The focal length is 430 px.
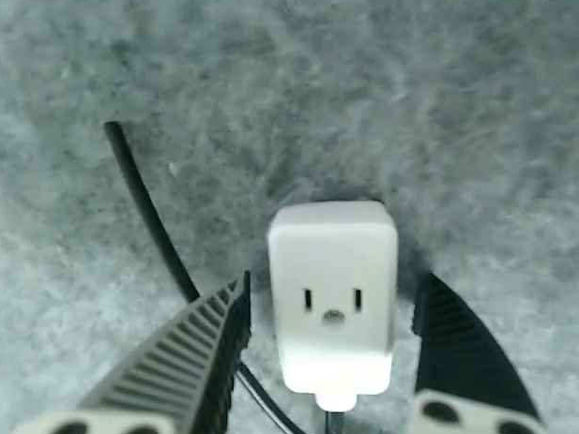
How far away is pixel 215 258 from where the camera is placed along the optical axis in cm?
14.0

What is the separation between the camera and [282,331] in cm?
12.5

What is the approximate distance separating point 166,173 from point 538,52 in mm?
107

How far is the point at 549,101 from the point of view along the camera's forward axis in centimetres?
11.3

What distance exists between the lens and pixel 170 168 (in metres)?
0.129

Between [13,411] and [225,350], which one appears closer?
[225,350]

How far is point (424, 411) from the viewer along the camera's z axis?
75 mm

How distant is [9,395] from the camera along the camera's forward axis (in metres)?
0.176

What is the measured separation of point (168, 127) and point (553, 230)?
0.118 m

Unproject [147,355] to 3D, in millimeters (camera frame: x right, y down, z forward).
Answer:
(-30, 30, 91)

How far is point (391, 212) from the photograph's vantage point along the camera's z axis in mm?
129

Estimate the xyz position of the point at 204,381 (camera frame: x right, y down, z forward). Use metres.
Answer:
(-0.017, 0.032, 0.084)

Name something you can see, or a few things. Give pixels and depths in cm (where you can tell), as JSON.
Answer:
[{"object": "cable", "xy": [147, 215]}, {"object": "white outlet socket", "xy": [332, 299], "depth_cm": 12.0}]

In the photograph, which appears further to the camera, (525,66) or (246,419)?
(246,419)

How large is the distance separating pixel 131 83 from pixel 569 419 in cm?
18.7

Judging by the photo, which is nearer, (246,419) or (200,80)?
(200,80)

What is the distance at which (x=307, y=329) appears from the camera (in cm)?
12.4

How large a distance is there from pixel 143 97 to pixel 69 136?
27mm
